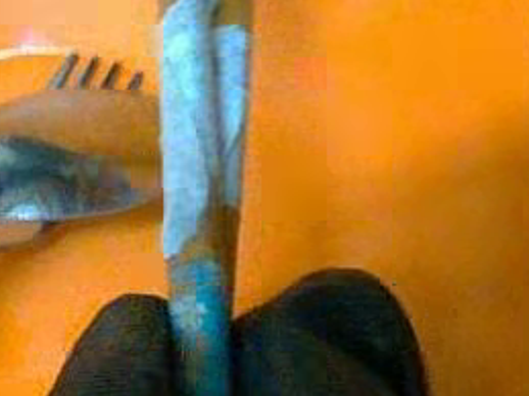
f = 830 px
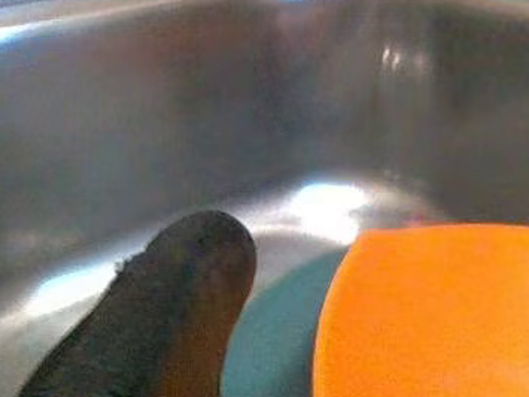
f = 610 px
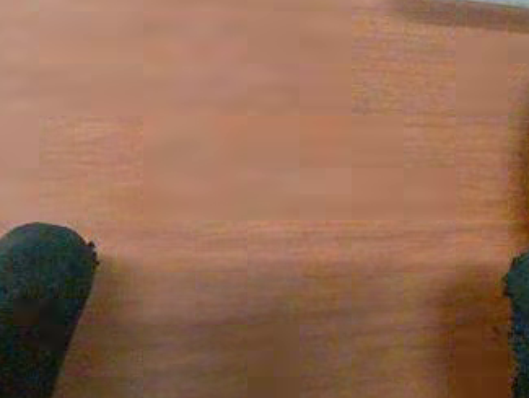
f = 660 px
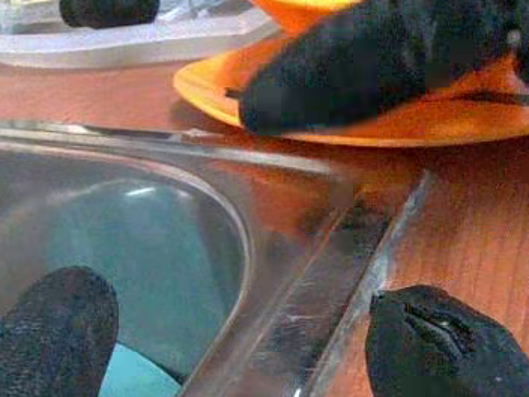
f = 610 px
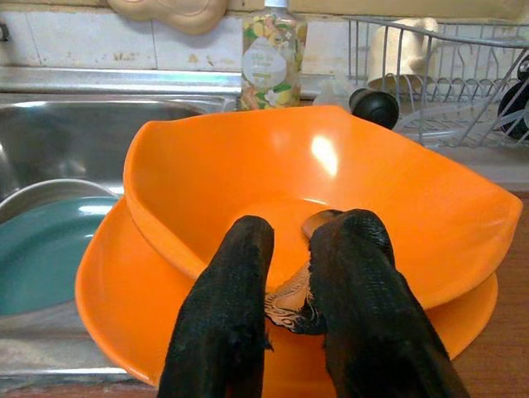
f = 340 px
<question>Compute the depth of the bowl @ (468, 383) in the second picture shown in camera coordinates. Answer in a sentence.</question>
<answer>Its depth is about 23.5 centimetres.</answer>
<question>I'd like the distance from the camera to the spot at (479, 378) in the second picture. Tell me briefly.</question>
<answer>23.6 centimetres, roughly.</answer>
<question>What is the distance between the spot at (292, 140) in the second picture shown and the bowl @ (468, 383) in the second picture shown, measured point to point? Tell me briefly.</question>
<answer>Estimated: 18.5 centimetres.</answer>
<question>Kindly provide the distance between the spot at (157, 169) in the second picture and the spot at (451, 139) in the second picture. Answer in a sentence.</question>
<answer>My estimate is 16.9 centimetres.</answer>
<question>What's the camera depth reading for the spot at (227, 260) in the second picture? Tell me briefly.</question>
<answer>Around 9.1 centimetres.</answer>
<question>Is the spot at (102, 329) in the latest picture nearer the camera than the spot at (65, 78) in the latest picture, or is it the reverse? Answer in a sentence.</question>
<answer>It's the spot at (102, 329) in the latest picture.</answer>
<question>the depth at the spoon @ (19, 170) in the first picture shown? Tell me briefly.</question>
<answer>Depth: 15.5 centimetres.</answer>
